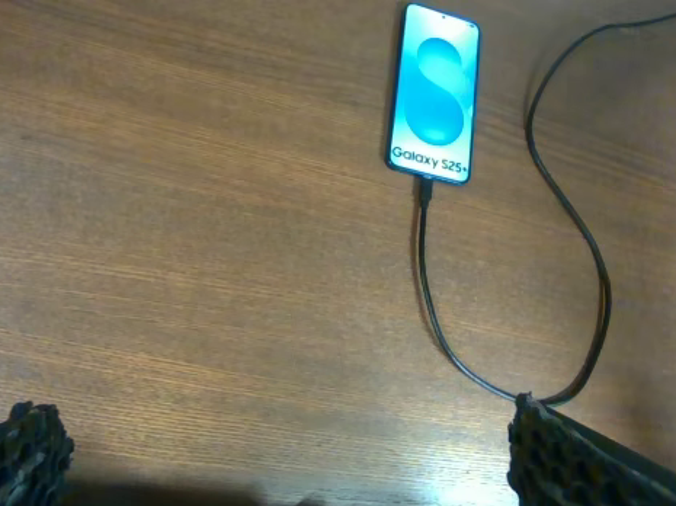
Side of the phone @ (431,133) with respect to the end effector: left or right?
right

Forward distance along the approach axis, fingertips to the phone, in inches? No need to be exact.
13 in

